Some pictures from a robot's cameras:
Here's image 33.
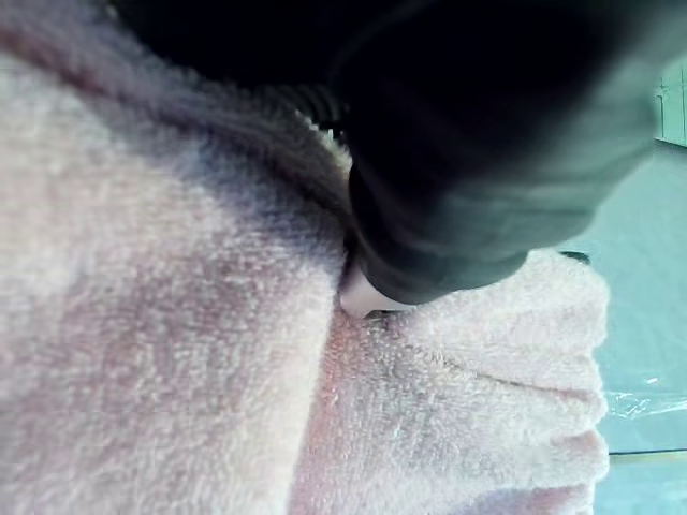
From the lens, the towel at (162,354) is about 8.6 centimeters away.
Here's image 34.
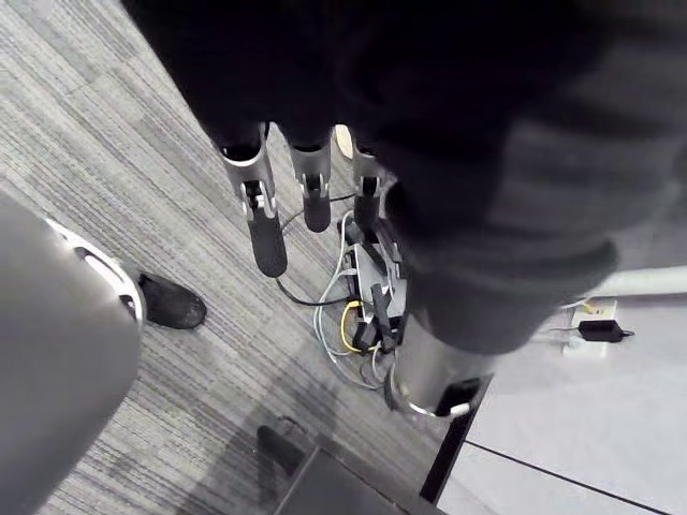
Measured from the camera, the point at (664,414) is 54.1 centimeters away.
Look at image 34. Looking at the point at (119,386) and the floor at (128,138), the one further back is the floor at (128,138).
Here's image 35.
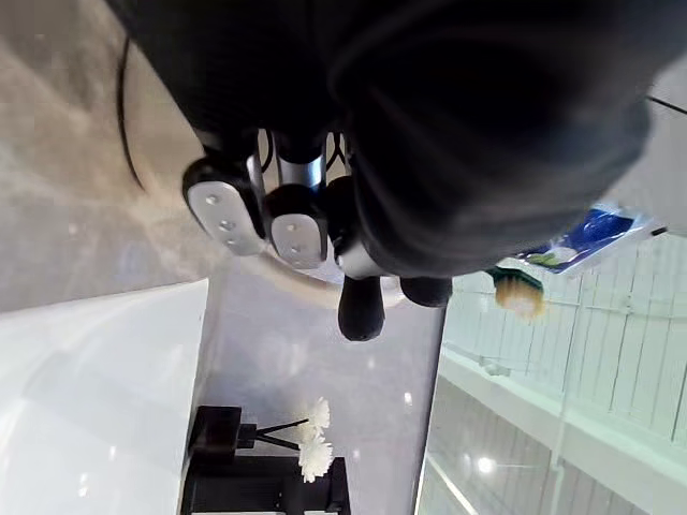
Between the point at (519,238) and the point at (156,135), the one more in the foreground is the point at (519,238).
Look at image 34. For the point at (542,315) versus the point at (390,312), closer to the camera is the point at (542,315).
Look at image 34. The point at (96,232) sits 48.0 centimeters from the camera.
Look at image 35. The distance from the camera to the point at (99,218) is 14.8 centimeters.
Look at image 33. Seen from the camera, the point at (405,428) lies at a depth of 9.6 centimeters.
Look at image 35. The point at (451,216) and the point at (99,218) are 16.1 centimeters apart.
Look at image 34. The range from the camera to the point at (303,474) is 36.0 centimeters.
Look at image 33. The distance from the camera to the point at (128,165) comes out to 8.5 centimeters.
